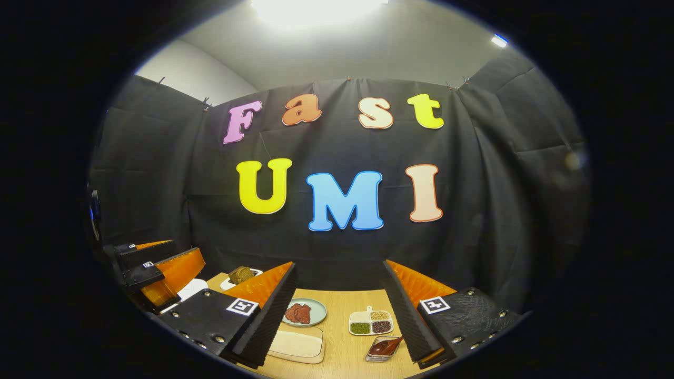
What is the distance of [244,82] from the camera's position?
161.4 centimetres

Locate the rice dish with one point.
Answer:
[294, 345]

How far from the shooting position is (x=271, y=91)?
855 mm

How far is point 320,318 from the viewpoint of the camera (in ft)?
1.55

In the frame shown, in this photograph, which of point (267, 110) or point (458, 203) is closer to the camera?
point (458, 203)

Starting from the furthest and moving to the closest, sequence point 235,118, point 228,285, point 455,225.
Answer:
1. point 235,118
2. point 455,225
3. point 228,285

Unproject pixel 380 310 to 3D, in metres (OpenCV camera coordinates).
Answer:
(0.173, 0.539, 0.512)

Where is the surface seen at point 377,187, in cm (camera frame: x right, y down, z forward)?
(17.9, -2.9, 75.4)

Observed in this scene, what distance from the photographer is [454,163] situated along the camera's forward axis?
0.72 m

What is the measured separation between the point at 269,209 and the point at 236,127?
0.61 m

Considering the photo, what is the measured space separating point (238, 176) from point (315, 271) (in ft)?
2.26

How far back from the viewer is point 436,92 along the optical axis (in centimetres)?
78.8

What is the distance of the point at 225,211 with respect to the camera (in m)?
0.78

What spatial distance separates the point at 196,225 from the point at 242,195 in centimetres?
45.5

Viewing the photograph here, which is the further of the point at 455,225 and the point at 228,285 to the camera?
the point at 455,225

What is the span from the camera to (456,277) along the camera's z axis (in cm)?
62.0

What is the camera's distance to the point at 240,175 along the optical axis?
2.593ft

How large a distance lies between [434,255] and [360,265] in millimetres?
386
